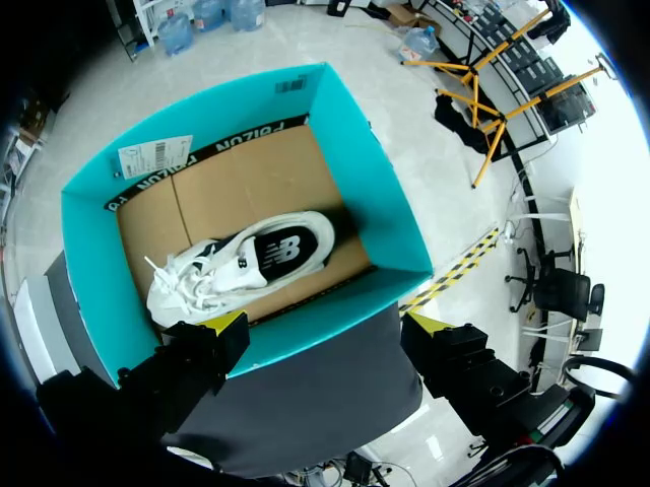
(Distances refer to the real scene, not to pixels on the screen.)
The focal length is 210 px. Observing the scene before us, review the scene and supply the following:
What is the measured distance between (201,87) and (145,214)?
1.383 m

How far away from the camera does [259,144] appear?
1.061 feet

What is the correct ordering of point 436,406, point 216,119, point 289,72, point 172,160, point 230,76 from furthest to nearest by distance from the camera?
point 436,406, point 230,76, point 172,160, point 216,119, point 289,72

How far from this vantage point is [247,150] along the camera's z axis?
1.045 feet

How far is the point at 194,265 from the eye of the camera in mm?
225

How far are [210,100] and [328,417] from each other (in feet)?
1.796

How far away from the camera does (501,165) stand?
1.617 meters

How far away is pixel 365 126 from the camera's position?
206 millimetres

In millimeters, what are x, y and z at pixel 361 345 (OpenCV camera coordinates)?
(60, 187, 342)

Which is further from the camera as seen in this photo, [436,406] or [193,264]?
[436,406]

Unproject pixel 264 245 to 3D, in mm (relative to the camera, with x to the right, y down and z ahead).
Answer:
(-79, 7, 264)

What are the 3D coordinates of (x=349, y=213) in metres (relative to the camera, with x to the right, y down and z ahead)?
(0.037, -0.041, 0.340)

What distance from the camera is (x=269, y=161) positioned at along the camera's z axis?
32.6 cm

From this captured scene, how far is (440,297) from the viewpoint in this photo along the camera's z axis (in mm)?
1294

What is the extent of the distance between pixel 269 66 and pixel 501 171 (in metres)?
2.341

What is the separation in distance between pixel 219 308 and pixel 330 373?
0.764 feet

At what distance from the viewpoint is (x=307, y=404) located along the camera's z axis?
0.310 meters

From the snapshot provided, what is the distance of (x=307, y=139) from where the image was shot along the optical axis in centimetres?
34.0

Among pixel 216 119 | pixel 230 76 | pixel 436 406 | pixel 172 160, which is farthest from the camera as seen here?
pixel 436 406

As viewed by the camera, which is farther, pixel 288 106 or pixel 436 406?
pixel 436 406

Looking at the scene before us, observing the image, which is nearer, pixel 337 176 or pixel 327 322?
pixel 327 322

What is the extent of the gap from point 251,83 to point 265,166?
0.488 ft
